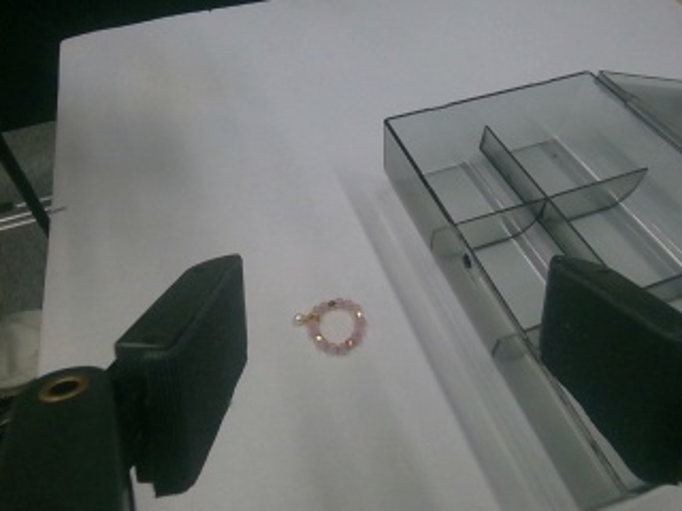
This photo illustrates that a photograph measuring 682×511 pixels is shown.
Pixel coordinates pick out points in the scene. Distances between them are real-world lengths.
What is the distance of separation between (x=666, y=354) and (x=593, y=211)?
0.203 meters

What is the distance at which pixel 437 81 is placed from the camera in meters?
0.332

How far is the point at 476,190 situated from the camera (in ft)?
0.853

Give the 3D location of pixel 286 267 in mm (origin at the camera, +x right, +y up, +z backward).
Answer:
(-27, -6, -234)

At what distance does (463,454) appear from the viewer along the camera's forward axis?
178 millimetres

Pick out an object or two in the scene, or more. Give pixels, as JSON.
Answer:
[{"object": "small pink beaded ring", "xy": [335, 324]}, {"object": "clear divided box", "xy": [585, 233]}]

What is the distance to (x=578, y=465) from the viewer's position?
0.150 m

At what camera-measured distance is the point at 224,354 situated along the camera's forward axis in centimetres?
8.2

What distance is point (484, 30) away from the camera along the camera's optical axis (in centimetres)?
37.4

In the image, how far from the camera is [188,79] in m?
0.339

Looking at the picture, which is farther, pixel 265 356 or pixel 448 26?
pixel 448 26

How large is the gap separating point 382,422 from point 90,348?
13.5 centimetres

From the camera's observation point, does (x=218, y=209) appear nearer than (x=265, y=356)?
No

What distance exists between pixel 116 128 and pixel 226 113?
7.3 cm

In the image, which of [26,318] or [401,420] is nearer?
[401,420]

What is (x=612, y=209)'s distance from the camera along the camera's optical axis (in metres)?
0.248

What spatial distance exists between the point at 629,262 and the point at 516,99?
0.336 ft

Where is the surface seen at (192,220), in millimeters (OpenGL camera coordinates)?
(-82, 19, -256)
